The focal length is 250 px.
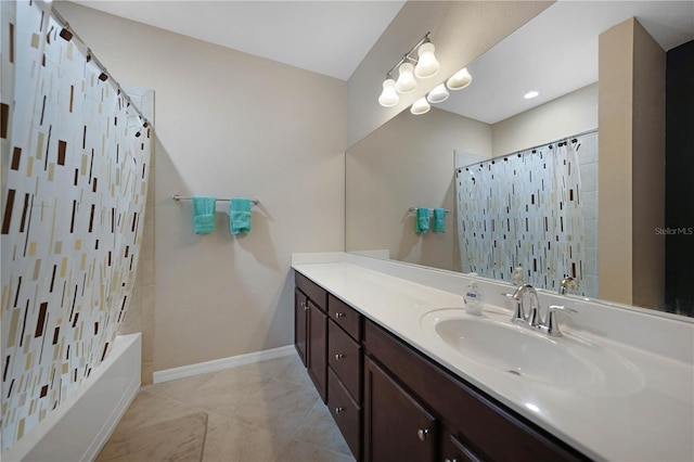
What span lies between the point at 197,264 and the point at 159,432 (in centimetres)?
104

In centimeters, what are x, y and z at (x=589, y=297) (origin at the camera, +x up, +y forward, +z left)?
(-22, 81, -79)

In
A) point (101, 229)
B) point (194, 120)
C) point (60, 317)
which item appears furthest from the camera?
point (194, 120)

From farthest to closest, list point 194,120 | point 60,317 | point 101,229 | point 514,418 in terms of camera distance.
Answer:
point 194,120 → point 101,229 → point 60,317 → point 514,418

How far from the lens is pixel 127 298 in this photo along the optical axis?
1.49 m

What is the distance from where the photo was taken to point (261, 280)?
7.05 ft

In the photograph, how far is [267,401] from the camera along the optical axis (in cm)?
164

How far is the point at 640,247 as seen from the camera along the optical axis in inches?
28.4

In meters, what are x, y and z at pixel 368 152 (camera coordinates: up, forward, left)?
(0.67, 2.12, -0.18)

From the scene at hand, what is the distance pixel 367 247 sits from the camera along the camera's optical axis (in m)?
2.10

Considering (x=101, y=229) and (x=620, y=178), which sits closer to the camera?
(x=620, y=178)

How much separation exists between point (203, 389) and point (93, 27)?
8.50 feet

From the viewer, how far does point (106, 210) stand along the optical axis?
1154mm

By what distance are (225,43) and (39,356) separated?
7.36ft

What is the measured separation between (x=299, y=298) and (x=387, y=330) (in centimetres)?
130

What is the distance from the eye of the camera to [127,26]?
1752 millimetres

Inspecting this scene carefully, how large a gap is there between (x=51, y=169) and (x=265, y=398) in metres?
1.63

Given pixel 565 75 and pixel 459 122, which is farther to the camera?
pixel 459 122

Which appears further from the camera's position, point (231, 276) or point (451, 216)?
point (231, 276)

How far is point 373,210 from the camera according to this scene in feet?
6.71

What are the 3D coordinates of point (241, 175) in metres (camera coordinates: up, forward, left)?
(0.46, 2.07, 0.88)

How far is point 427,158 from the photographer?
1530 mm

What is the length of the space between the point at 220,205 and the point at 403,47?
5.81ft
